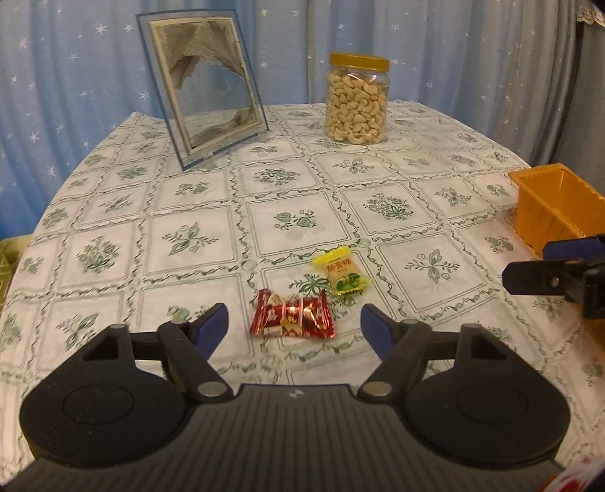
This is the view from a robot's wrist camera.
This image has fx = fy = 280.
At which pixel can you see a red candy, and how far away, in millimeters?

292,318, 173 millimeters

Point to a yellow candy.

340,274

